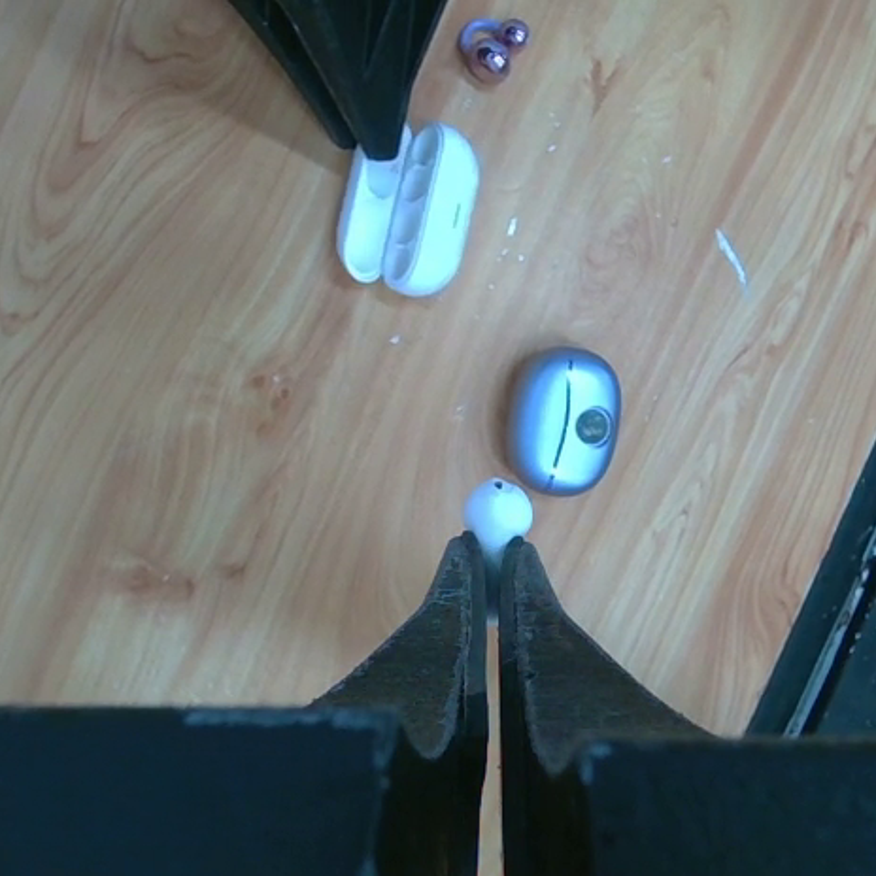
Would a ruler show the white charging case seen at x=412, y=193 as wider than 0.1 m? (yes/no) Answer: No
